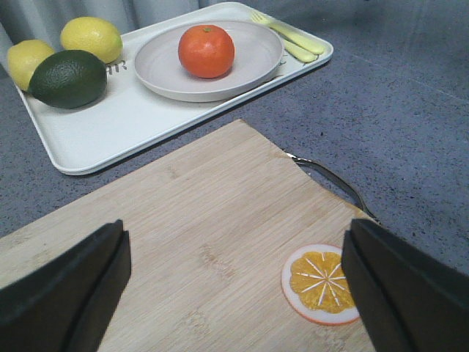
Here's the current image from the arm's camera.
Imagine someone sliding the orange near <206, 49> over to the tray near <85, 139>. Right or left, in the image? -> Left
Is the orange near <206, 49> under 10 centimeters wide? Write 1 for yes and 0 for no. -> 1
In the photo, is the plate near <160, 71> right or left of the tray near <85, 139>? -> Right
